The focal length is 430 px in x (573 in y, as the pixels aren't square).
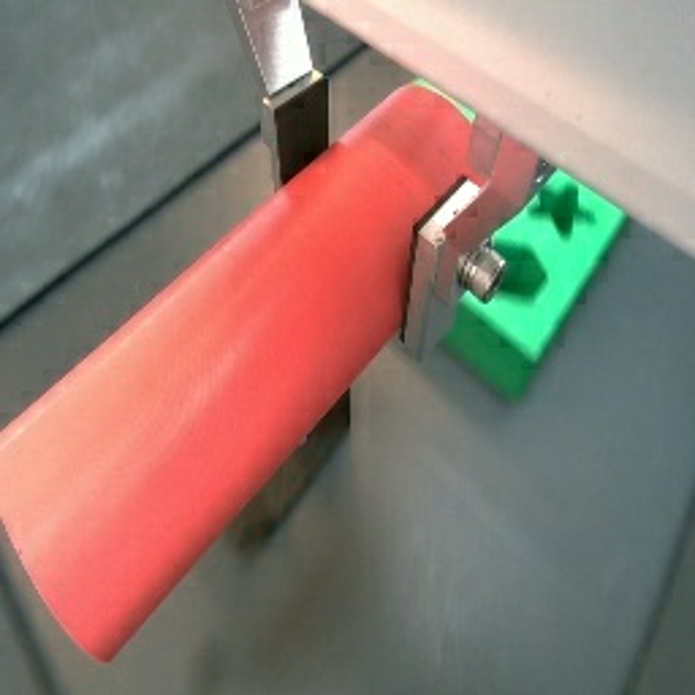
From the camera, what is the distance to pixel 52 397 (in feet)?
0.338

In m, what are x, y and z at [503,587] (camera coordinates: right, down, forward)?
(0.106, 0.117, 0.271)

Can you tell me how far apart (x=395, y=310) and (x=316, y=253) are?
0.105 ft

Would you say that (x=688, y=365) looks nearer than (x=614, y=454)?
No

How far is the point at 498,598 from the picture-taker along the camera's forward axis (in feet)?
0.881

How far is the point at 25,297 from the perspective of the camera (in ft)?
1.281

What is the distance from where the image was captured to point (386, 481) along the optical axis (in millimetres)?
307

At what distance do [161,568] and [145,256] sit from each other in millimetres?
368

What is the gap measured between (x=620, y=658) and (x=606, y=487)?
83 mm

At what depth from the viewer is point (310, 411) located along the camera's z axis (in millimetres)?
125

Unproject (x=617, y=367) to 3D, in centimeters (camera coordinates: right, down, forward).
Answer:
(22.6, 1.3, 34.1)

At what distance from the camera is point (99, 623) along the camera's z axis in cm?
9.6

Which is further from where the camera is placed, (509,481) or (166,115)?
(166,115)

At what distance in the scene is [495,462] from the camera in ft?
1.016

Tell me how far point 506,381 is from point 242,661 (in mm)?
234

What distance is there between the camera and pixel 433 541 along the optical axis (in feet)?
0.941

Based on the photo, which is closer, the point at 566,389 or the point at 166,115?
the point at 566,389

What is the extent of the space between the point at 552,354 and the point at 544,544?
123 mm

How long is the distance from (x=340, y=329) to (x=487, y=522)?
217mm

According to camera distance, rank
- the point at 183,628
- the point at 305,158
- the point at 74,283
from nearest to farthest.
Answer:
the point at 305,158 → the point at 183,628 → the point at 74,283

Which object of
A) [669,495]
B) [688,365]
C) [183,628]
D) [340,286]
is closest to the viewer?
[340,286]

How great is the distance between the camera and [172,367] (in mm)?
105

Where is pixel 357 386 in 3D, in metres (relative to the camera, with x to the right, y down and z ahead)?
(0.014, 0.024, 0.344)
